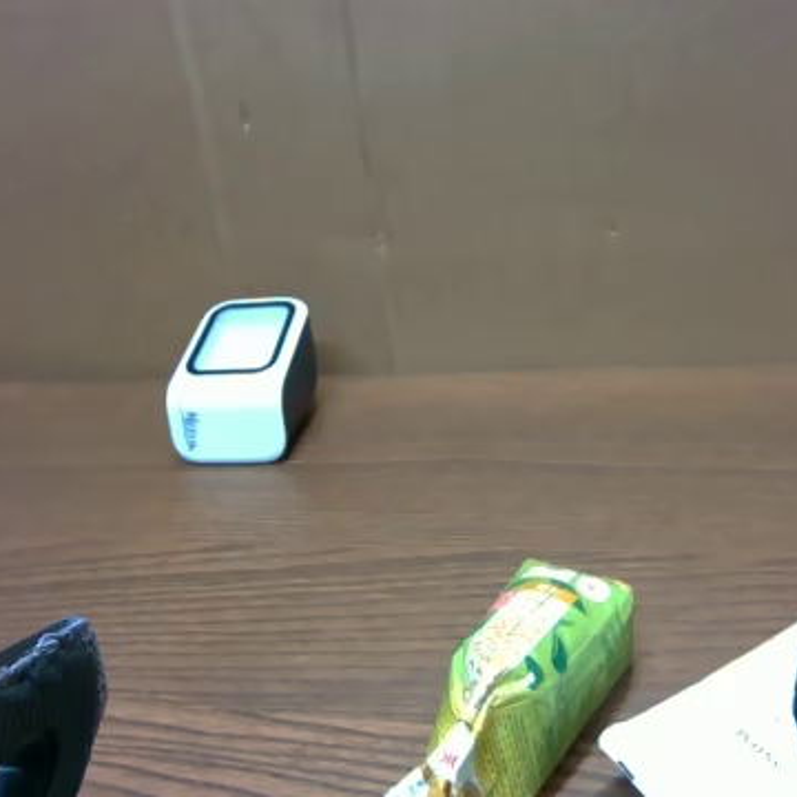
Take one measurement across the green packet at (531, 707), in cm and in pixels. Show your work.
Physical span ≈ 5.8 cm
Edges: (453, 651), (576, 739)
Apparent span = √((576 − 453)² + (739 − 651)²) = 151 px
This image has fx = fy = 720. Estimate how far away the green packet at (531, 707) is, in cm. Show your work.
Distance from the camera = focal length × physical span / apparent span = 720 × 5.8 / 151 = 27.7 cm
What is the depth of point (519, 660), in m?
0.26
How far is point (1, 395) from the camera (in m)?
0.70
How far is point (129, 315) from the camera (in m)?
0.68
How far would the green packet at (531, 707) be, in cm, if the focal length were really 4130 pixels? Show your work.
Distance from the camera = focal length × physical span / apparent span = 4130 × 5.8 / 151 = 158.6 cm
